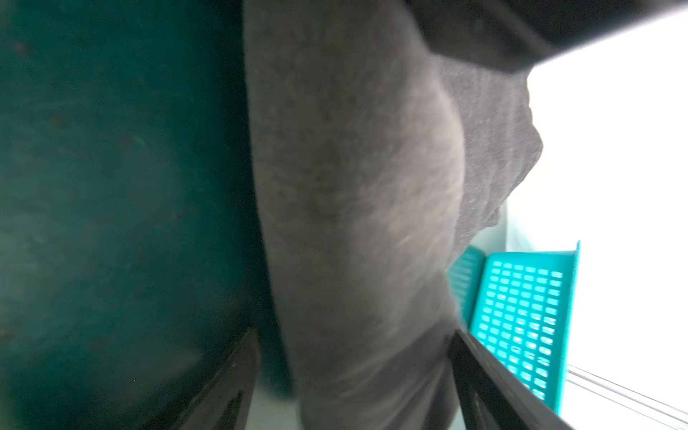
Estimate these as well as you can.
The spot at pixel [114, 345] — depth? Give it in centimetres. 6.6 centimeters
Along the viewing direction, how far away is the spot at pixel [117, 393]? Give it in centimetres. 6.8 centimeters
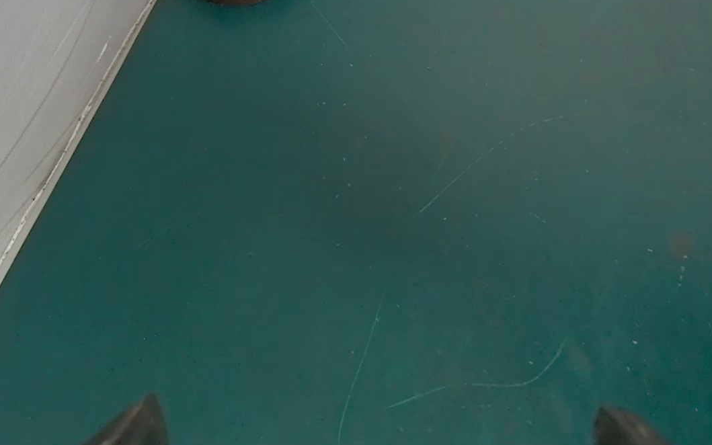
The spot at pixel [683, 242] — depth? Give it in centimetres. 27.5 centimeters
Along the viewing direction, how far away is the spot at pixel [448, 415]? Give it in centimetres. 25.6 centimeters
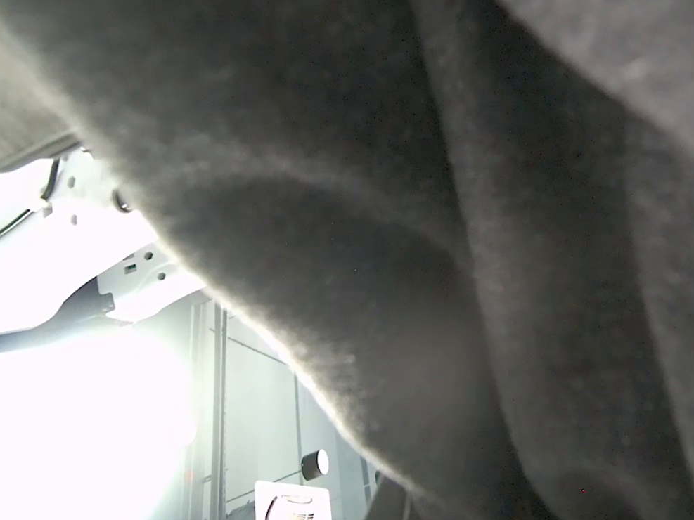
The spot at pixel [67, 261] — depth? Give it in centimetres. 32.2 centimeters
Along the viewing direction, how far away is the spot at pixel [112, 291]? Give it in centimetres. 37.9 centimeters
